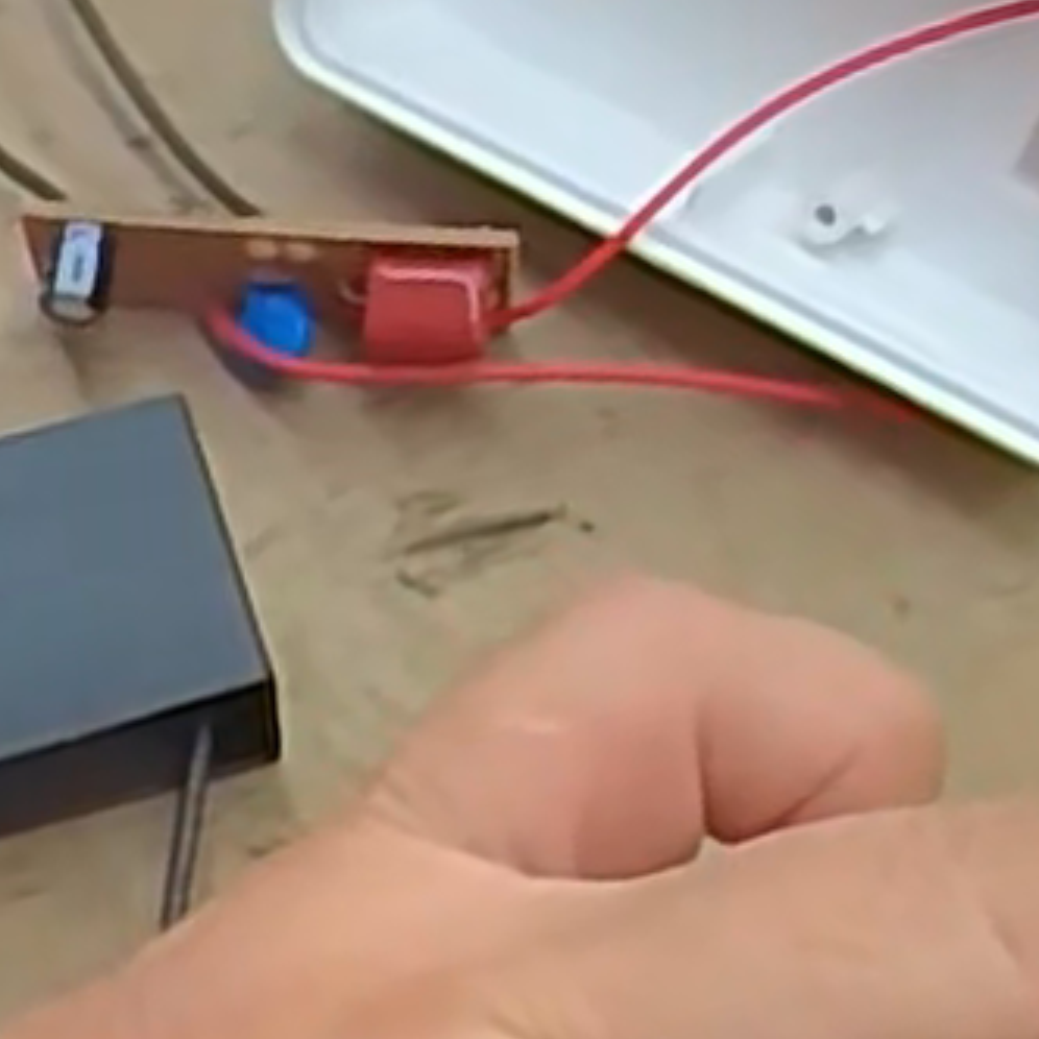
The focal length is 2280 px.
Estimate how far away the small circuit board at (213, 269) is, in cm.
20.9
